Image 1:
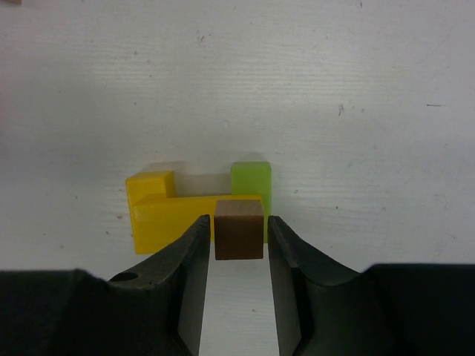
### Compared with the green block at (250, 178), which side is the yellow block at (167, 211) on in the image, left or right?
Left

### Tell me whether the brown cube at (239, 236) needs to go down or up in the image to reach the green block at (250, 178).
Up

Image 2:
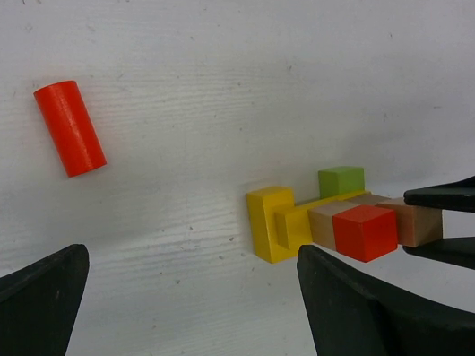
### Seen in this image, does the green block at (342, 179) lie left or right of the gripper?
Right

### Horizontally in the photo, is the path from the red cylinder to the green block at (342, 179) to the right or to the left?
Right

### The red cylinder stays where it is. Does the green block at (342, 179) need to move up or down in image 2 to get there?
Up

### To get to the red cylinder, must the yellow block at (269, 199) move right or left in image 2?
Left

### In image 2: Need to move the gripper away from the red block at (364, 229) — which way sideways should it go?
Left

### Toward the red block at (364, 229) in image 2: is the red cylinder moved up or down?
Down

